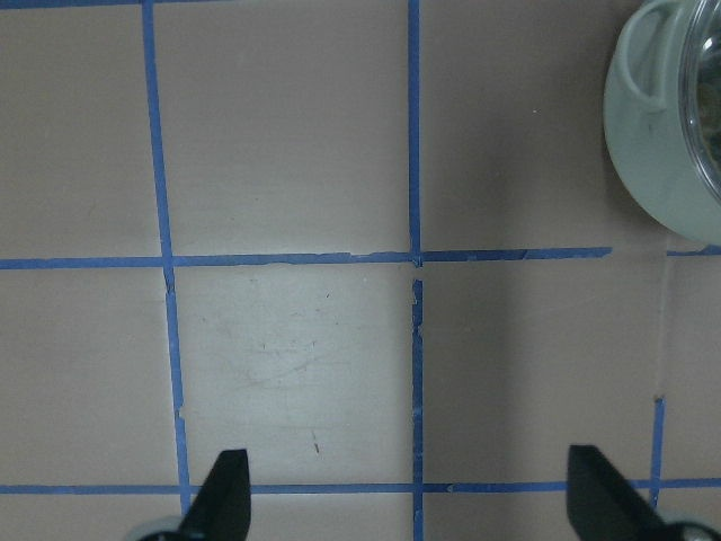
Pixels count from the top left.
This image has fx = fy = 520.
What forward advance puts the fingertips level with the lid at x=700, y=89 (centimeters)?
Answer: Roughly 22.7 cm
Work out how much the end effector should move sideways and vertically to point at the lid at x=700, y=89. Report lengths in centimeters.
Answer: 22.2 cm right / 16.2 cm up
